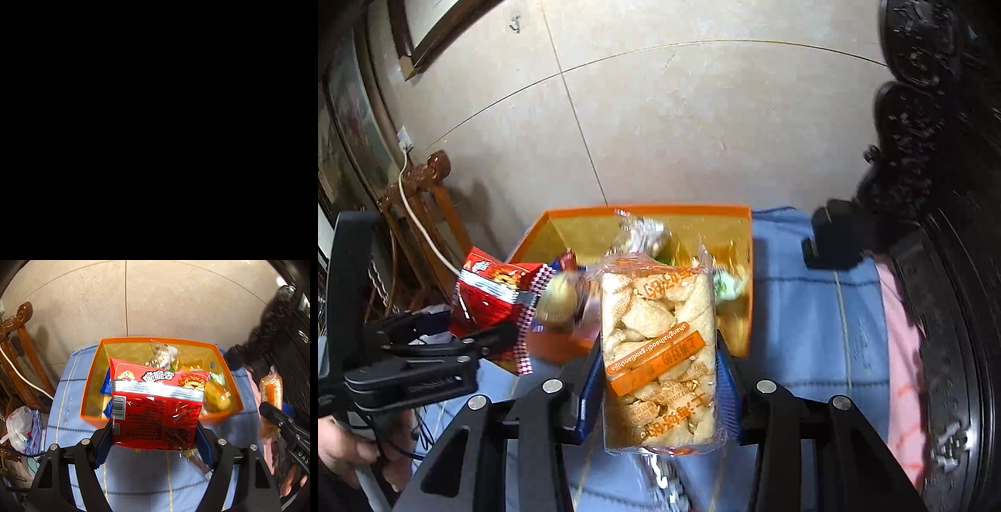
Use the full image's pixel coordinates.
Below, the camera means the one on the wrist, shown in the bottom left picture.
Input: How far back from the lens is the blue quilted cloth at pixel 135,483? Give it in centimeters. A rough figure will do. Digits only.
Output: 21
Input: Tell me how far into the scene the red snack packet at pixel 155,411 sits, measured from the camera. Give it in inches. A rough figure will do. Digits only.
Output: 4
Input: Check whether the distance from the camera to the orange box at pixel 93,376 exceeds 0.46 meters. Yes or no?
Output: no
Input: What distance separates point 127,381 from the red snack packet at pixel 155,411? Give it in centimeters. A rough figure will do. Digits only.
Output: 4
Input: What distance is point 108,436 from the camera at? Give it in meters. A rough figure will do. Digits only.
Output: 0.09
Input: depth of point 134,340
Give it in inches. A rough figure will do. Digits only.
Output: 12
